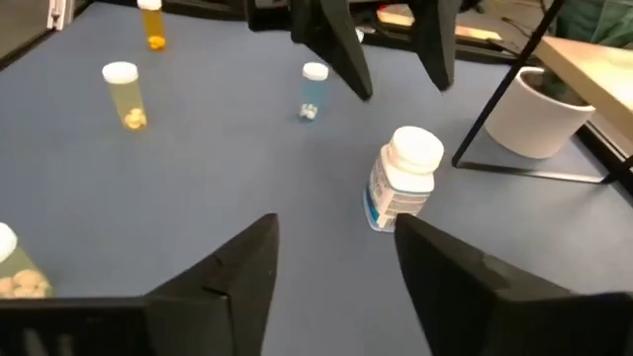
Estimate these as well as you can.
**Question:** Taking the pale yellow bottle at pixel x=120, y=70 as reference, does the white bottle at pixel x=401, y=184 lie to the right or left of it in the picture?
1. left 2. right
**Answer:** 2

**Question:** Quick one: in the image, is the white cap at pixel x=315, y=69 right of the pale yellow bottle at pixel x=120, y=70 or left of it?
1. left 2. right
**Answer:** 2

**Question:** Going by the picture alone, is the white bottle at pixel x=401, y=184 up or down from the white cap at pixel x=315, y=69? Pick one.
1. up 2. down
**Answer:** 2

